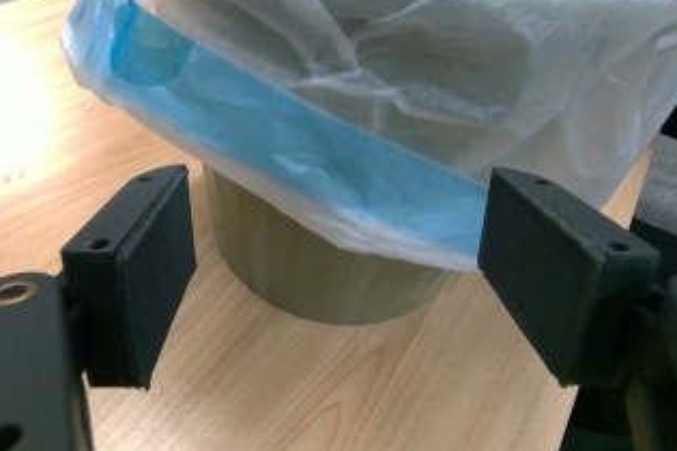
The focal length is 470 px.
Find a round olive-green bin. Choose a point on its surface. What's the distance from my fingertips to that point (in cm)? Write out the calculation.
Where the fingertips would meet: pixel (331, 192), depth ~ 10.8 cm
Round olive-green bin: pixel (329, 267), depth ~ 22.1 cm
Ahead = object depth - fingertip depth = 22.1 - 10.8 = 11.3 cm
Right of the fingertips ~ 0.4 cm
Down from the fingertips ~ 3.1 cm
Total distance = sqrt(ahead**2 + right**2 + down**2) = sqrt(11.3**2 + 0.4**2 + 3.1**2) = 11.7 cm
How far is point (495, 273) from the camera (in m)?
0.104
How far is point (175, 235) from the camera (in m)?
0.096
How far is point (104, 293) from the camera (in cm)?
7.4
